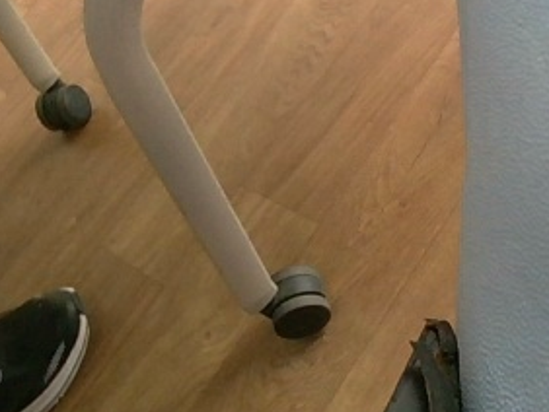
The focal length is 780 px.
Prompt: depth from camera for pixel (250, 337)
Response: 29.2 in

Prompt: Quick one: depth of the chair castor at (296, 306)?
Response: 25.8 in

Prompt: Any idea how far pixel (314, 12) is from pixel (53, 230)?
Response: 15.6 in

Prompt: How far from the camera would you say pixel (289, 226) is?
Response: 30.9 in

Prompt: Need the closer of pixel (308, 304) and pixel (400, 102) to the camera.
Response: pixel (308, 304)

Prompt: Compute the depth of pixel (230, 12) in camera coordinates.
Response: 39.6 in

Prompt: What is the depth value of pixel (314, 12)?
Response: 36.7 in

